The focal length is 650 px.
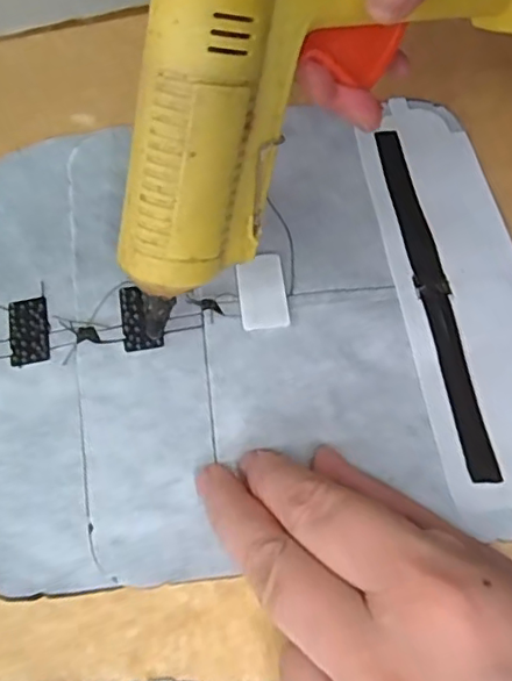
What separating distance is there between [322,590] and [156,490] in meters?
0.079

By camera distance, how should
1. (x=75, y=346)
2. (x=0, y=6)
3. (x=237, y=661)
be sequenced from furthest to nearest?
1. (x=0, y=6)
2. (x=75, y=346)
3. (x=237, y=661)

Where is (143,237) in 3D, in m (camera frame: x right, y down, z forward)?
(-0.040, -0.037, 0.221)

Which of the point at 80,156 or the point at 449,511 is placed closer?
the point at 449,511

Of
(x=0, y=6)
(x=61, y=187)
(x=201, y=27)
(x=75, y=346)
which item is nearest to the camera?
(x=201, y=27)

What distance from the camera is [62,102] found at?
1.021 ft

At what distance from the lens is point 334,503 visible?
0.199m

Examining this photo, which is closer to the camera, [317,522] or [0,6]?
[317,522]

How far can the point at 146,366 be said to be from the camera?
0.859 feet

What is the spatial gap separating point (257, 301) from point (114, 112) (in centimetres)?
13.0

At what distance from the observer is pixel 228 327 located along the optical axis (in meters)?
0.266

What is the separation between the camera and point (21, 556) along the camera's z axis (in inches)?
9.29

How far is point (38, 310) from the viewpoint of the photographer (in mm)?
269

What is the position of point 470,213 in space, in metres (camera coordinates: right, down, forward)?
(0.092, -0.058, 0.291)

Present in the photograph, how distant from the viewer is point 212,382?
260 mm

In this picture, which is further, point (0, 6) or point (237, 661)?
point (0, 6)

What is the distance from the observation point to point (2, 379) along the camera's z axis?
259 millimetres

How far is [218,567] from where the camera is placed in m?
0.235

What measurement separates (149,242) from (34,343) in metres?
0.078

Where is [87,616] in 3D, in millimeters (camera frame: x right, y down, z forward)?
(-58, 90, 233)

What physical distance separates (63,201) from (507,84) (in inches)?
8.92

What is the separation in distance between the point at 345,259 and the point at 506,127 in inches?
4.35

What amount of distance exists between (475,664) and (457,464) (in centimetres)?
8.8
